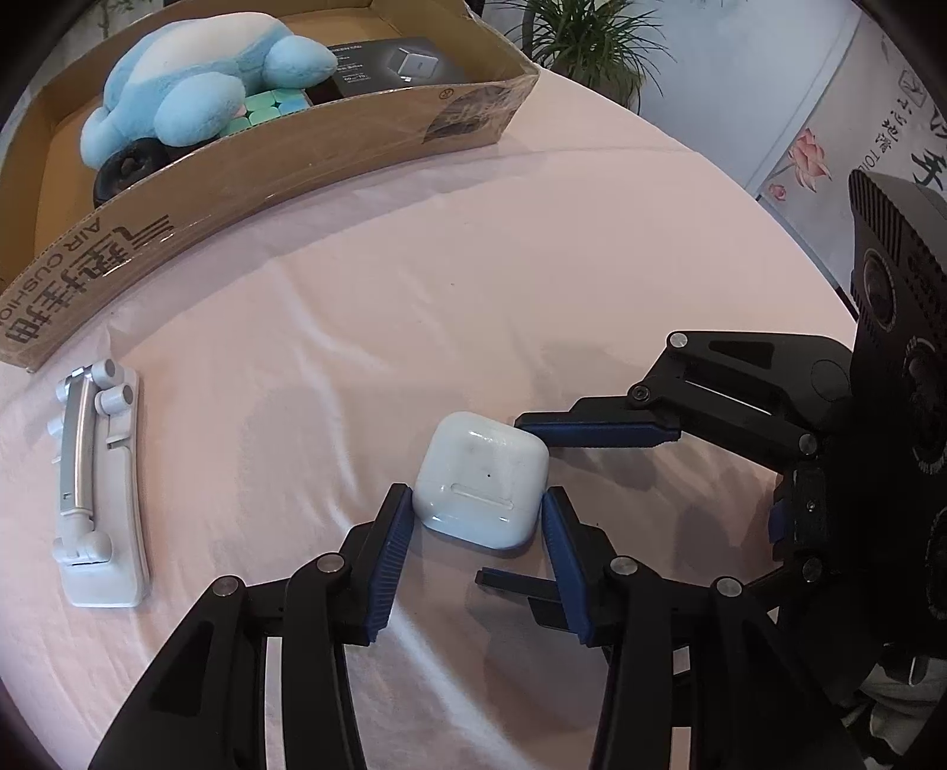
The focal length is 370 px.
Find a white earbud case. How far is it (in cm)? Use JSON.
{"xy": [481, 478], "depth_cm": 12.5}
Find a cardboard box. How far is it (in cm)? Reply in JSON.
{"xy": [249, 160], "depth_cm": 14.6}
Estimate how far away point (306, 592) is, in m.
0.061
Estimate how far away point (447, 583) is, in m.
0.120
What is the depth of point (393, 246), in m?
0.184
